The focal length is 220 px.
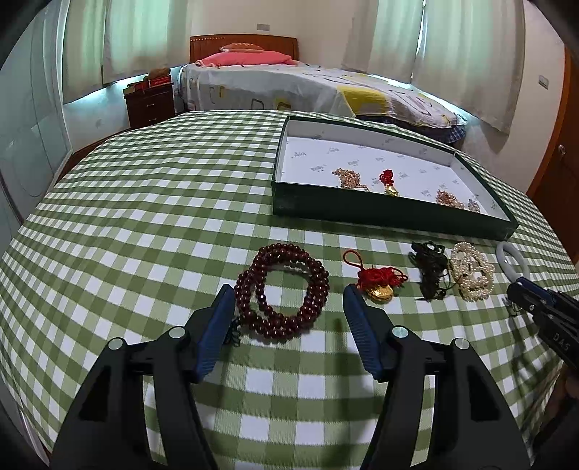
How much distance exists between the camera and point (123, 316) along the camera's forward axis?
0.116 meters

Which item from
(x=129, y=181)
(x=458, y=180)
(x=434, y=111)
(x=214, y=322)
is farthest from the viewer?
(x=434, y=111)

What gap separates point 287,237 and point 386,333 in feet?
0.393

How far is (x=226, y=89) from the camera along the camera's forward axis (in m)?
0.953

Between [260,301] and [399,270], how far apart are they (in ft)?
0.349

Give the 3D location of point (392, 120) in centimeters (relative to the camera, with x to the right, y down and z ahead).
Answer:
(35.8, -39.7, 65.4)

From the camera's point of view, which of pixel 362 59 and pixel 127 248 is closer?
pixel 127 248

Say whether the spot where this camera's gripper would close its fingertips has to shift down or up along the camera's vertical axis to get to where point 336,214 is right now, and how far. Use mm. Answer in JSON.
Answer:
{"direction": "up", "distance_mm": 51}

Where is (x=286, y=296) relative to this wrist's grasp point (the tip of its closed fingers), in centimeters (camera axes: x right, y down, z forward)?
(-0.2, 0.7, 1.4)

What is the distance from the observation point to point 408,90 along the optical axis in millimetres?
1241

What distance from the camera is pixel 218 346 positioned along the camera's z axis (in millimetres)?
83

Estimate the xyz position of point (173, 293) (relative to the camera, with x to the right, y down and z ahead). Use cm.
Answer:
(-8.0, 4.2, 13.6)

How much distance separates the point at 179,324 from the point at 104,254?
0.108 meters

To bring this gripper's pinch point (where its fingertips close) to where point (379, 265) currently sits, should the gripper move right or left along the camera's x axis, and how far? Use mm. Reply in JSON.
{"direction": "right", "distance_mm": 72}

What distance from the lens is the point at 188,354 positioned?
0.065m

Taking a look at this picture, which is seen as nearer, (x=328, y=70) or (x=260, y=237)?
(x=260, y=237)

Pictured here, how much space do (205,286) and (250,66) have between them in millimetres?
1834

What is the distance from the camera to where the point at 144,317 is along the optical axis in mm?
119

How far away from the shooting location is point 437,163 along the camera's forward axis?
34.6 cm

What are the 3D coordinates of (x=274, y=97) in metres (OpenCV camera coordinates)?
(-0.058, -0.493, 0.702)

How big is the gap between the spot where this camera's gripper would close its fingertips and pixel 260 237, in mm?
63

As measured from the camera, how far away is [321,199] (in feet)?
0.599

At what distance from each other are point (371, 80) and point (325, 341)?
1.569 metres

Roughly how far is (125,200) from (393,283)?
0.280 meters

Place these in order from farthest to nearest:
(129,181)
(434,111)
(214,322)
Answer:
(434,111), (129,181), (214,322)

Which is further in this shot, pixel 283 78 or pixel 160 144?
pixel 283 78

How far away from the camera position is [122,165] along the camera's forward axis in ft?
0.868
